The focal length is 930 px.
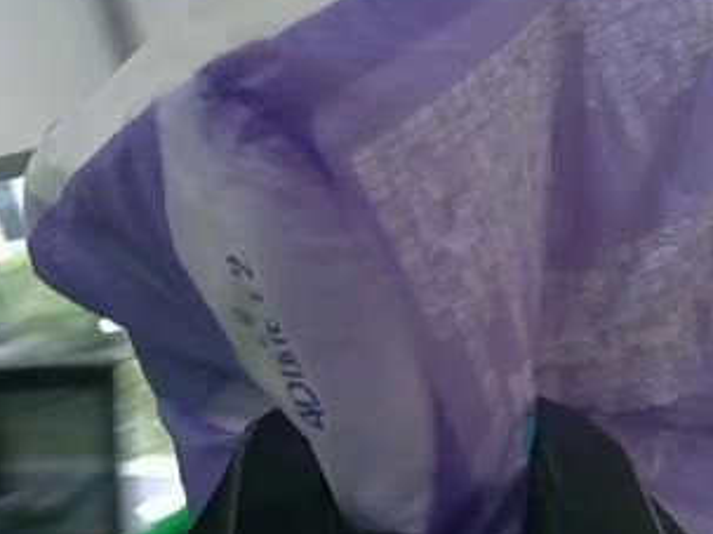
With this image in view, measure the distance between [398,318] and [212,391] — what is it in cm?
2.8

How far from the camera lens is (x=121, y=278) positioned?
7.8cm

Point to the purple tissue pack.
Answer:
(530, 285)

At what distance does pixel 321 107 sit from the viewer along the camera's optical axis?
63 millimetres

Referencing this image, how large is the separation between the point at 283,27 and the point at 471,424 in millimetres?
31

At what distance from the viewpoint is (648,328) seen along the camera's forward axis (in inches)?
4.13

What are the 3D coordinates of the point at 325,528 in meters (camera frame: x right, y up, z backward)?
(-0.002, -0.018, -0.063)

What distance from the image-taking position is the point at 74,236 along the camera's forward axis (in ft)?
0.259

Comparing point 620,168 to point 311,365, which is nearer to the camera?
point 311,365

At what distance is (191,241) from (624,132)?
54mm

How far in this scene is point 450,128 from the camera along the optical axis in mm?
70

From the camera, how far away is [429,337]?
6.6 cm

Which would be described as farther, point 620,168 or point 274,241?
point 620,168

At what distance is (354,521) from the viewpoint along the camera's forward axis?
0.070 metres

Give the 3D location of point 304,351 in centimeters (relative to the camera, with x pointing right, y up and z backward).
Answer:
(-0.4, -0.6, -6.6)

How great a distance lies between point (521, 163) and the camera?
0.253 ft
